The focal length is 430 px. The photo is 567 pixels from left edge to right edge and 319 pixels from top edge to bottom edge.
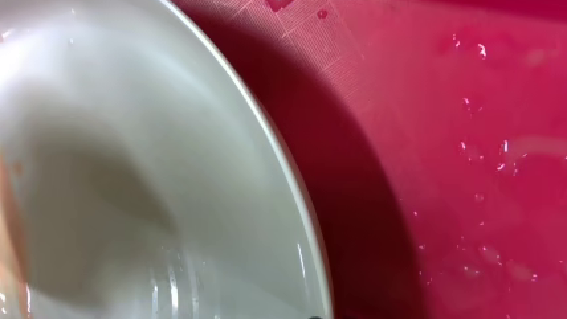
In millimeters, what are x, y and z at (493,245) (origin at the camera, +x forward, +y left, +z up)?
(86, -44, -18)

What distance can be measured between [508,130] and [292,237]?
53 mm

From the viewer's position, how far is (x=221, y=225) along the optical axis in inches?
4.37

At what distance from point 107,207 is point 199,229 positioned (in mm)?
33

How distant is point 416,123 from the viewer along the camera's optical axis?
9.1cm

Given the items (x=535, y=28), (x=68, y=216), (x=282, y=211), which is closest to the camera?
(x=535, y=28)

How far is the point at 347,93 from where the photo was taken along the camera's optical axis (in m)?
0.10

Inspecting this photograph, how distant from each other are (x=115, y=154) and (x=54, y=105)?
0.03m

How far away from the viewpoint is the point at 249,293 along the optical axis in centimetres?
10.9

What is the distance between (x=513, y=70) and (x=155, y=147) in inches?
3.50

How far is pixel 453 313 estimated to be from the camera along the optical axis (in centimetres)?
9.0

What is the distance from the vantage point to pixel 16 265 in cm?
15.3

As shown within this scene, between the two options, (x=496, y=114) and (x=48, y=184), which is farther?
(x=48, y=184)

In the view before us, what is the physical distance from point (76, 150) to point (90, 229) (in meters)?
0.02

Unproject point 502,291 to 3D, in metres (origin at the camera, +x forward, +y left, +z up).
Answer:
(0.085, -0.047, -0.028)

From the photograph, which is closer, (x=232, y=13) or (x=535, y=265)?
(x=535, y=265)

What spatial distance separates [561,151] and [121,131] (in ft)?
0.36

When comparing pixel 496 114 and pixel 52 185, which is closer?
pixel 496 114

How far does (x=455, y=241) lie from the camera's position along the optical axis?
8.9 cm

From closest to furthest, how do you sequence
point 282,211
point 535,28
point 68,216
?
point 535,28 < point 282,211 < point 68,216

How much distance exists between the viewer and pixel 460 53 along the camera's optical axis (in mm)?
86

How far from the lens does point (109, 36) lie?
123 millimetres

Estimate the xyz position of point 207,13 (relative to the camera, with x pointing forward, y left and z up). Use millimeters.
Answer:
(113, 19, 37)
